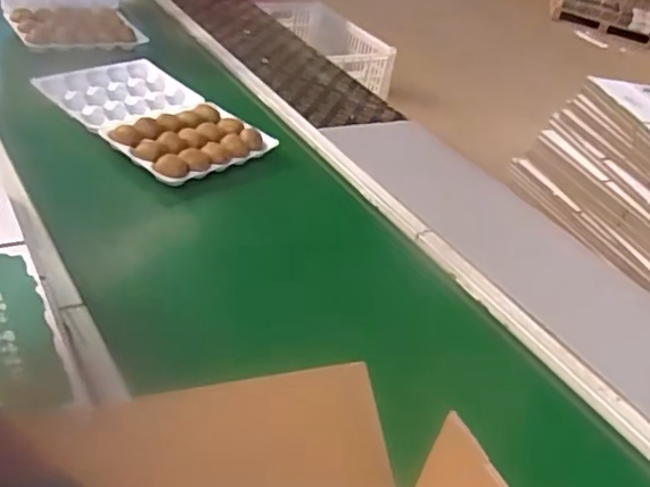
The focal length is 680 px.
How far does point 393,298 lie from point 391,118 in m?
0.440

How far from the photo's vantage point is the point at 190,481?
0.425 m

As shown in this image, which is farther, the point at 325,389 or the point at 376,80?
the point at 376,80

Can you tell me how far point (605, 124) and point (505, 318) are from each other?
0.419 metres

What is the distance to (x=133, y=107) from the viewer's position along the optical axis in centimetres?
117.2

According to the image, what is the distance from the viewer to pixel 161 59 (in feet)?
4.449

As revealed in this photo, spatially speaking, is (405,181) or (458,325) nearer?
(458,325)

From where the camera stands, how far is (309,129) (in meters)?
1.200

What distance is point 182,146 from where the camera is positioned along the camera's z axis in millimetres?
1063

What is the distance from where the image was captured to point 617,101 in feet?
3.652

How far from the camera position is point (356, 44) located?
176.8 centimetres

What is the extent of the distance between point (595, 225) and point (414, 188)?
0.313 metres

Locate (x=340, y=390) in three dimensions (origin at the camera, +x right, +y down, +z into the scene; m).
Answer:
(0.011, 0.104, 0.479)

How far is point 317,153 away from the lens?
3.755ft

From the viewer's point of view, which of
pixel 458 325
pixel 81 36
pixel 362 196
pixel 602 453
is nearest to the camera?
pixel 602 453

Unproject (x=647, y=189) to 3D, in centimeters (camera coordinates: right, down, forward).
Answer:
(49.5, -8.3, 103.9)

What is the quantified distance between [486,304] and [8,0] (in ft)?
3.848

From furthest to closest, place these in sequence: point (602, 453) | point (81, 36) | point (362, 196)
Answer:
1. point (81, 36)
2. point (362, 196)
3. point (602, 453)

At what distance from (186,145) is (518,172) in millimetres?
563

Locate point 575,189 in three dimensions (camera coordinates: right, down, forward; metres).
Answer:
(0.410, -0.088, 1.106)

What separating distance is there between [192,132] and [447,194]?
0.455m

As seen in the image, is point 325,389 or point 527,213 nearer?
point 325,389

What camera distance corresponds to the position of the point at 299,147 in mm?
1137
